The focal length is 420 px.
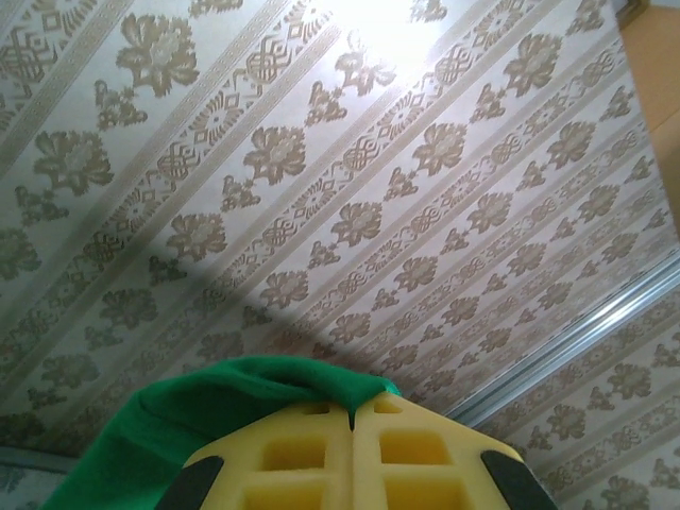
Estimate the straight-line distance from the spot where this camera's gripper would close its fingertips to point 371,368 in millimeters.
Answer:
658

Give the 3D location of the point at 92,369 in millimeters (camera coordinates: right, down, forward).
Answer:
(-338, 153, 553)

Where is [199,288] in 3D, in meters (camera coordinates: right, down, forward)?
(-0.183, 0.041, 0.523)

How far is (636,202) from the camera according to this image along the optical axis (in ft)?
2.159

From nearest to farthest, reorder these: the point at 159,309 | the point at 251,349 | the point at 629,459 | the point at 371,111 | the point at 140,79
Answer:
the point at 140,79, the point at 371,111, the point at 159,309, the point at 251,349, the point at 629,459

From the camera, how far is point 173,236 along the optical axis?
47.0 centimetres

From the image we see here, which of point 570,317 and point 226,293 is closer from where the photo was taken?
point 226,293

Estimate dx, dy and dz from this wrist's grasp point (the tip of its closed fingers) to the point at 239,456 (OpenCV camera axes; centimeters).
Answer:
(-1.8, -0.3, -3.0)

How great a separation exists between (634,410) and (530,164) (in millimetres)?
520

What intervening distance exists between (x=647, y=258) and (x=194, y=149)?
80.6 centimetres

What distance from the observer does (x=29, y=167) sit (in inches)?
15.13

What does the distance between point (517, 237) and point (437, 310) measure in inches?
6.76

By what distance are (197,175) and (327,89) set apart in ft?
0.533

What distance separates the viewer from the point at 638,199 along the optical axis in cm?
65.4

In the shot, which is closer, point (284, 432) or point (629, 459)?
point (284, 432)

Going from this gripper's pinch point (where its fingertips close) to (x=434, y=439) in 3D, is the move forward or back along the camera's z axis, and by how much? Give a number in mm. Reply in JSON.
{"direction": "back", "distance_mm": 23}

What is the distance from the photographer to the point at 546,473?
771mm

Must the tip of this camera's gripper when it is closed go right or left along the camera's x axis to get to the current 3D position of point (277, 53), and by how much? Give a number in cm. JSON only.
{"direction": "left", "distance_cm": 6.3}

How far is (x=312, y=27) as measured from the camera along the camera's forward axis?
1.243 ft

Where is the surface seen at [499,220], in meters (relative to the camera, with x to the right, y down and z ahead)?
(0.226, -0.051, 0.598)

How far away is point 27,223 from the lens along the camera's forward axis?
41.5 cm

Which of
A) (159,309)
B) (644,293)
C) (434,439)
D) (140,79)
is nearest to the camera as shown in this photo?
(434,439)

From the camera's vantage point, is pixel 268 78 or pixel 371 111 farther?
pixel 371 111

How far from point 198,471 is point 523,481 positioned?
46 millimetres

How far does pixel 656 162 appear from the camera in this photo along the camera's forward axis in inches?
24.14

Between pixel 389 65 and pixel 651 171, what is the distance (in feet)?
1.557

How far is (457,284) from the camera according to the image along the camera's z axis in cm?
65.8
